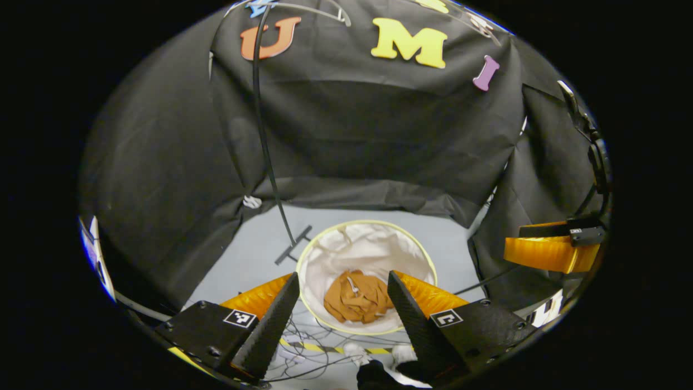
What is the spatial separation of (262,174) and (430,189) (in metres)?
1.099

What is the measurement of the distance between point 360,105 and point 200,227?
1190 mm

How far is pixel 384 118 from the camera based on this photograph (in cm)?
74.9

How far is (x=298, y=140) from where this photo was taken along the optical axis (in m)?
0.878

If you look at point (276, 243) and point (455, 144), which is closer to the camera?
point (455, 144)

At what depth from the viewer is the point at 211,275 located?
828mm

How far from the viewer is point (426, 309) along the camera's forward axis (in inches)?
3.15

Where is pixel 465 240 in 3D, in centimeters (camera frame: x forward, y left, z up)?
(106.4, -86.5, -37.2)

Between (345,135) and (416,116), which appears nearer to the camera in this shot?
(416,116)

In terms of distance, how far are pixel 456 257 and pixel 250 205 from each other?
4.804 ft

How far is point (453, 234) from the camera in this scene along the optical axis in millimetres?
1110

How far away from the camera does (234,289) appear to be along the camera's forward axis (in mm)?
798

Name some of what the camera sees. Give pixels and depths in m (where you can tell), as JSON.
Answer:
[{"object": "pale wire hanger", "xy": [319, 11]}, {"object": "round white laundry hamper", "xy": [319, 258]}, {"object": "thin dark rod", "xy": [264, 140], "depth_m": 0.443}, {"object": "grey floor", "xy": [246, 258], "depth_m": 0.965}, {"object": "crumpled orange-brown garment", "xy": [357, 298]}]

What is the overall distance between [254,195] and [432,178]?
1.164 metres

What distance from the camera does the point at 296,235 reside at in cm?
112.8

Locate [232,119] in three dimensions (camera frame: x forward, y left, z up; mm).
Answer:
(714, 590, 449)

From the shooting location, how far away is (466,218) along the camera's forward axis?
3.674 feet

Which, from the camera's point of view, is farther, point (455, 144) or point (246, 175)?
point (246, 175)
